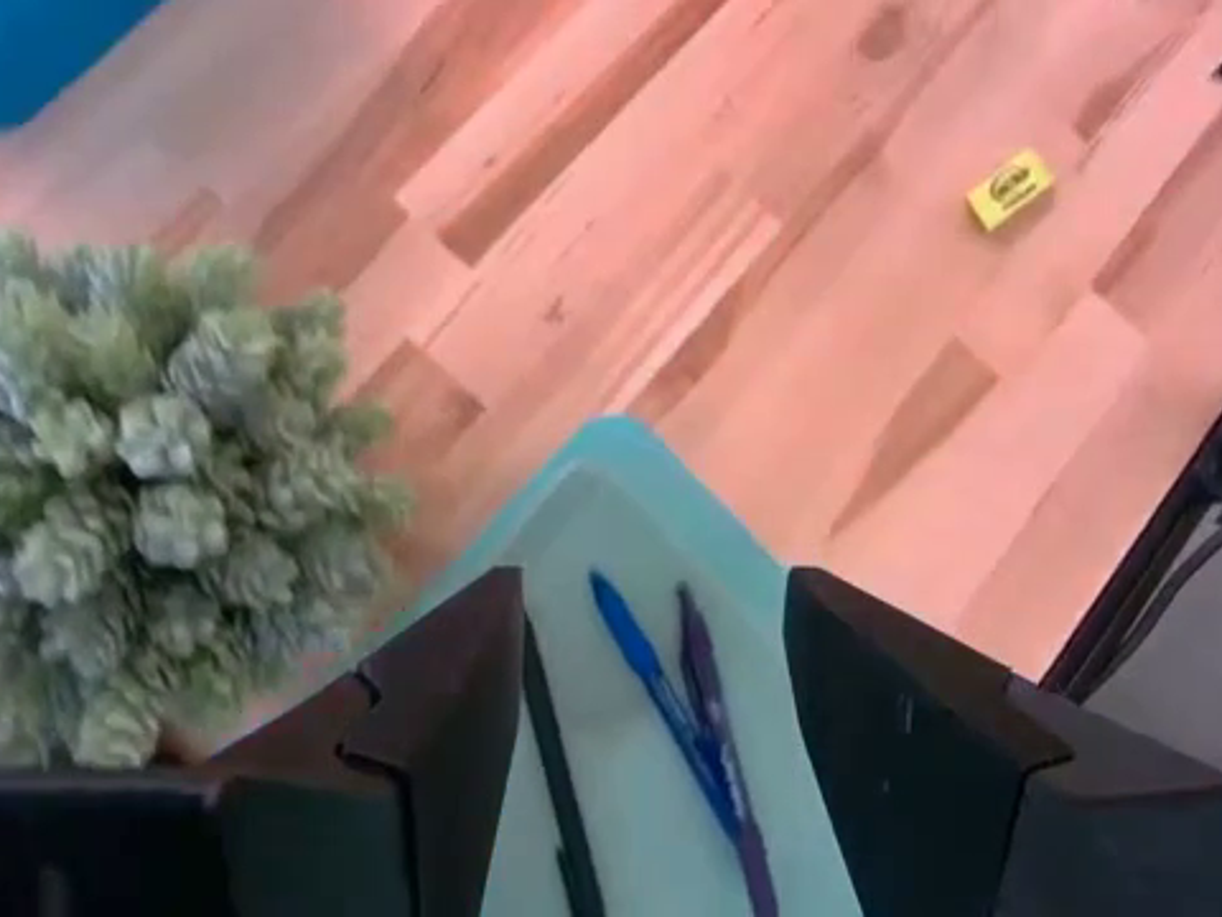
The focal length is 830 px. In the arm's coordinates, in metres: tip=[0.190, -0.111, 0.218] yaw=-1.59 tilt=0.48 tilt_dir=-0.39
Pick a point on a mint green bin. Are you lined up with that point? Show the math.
Mint green bin: pixel (614, 510)
Spot straight below the gripper: (513, 568)
Offset right in the picture ~ 0.044 m
Offset up in the picture ~ 0.025 m
Picture right, in the arm's axes = (cos(yaw), sin(yaw)) = (cos(-1.59), sin(-1.59)) = (-0.019, -1.000)
Picture up, in the arm's axes = (-sin(yaw), cos(yaw)) = (1.000, -0.019)
Move = offset right * picture right + offset up * picture up = 0.044 * (-0.019, -1.000) + 0.025 * (1.000, -0.019) = (0.024, -0.044) m
Target = tip + move = (0.190, -0.111) + (0.024, -0.044) = (0.214, -0.155) m
Length of the move = sqrt(0.024**2 + (-0.044)**2) = 0.050 m
Lined up (within 0.02 m)? 0.050 >= 0.02, so no
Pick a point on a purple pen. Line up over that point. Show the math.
Purple pen: pixel (698, 661)
Spot straight below the gripper: (513, 568)
Offset right in the picture ~ 0.079 m
Offset up in the picture ~ -0.039 m
Picture right, in the arm's axes = (cos(yaw), sin(yaw)) = (cos(-1.59), sin(-1.59)) = (-0.019, -1.000)
Picture up, in the arm's axes = (-sin(yaw), cos(yaw)) = (1.000, -0.019)
Move = offset right * picture right + offset up * picture up = 0.079 * (-0.019, -1.000) + (-0.039) * (1.000, -0.019) = (-0.041, -0.078) m
Target = tip + move = (0.190, -0.111) + (-0.041, -0.078) = (0.149, -0.189) m
Length of the move = sqrt((-0.041)**2 + (-0.078)**2) = 0.088 m
Lined up to begin with (within 0.02 m)? 0.088 >= 0.02, so no
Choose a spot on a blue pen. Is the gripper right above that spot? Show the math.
Blue pen: pixel (630, 638)
Spot straight below the gripper: (513, 568)
Offset right in the picture ~ 0.049 m
Offset up in the picture ~ -0.029 m
Picture right, in the arm's axes = (cos(yaw), sin(yaw)) = (cos(-1.59), sin(-1.59)) = (-0.019, -1.000)
Picture up, in the arm's axes = (-sin(yaw), cos(yaw)) = (1.000, -0.019)
Move = offset right * picture right + offset up * picture up = 0.049 * (-0.019, -1.000) + (-0.029) * (1.000, -0.019) = (-0.030, -0.048) m
Target = tip + move = (0.190, -0.111) + (-0.030, -0.048) = (0.160, -0.159) m
Length of the move = sqrt((-0.030)**2 + (-0.048)**2) = 0.057 m
Lined up (within 0.02 m)? 0.057 >= 0.02, so no
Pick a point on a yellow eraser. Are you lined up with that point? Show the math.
Yellow eraser: pixel (1022, 179)
Spot straight below the gripper: (513, 568)
Offset right in the picture ~ 0.243 m
Offset up in the picture ~ 0.185 m
Picture right, in the arm's axes = (cos(yaw), sin(yaw)) = (cos(-1.59), sin(-1.59)) = (-0.019, -1.000)
Picture up, in the arm's axes = (-sin(yaw), cos(yaw)) = (1.000, -0.019)
Move = offset right * picture right + offset up * picture up = 0.243 * (-0.019, -1.000) + 0.185 * (1.000, -0.019) = (0.180, -0.247) m
Target = tip + move = (0.190, -0.111) + (0.180, -0.247) = (0.370, -0.358) m
Length of the move = sqrt(0.180**2 + (-0.247)**2) = 0.306 m
Lined up (within 0.02 m)? 0.306 >= 0.02, so no
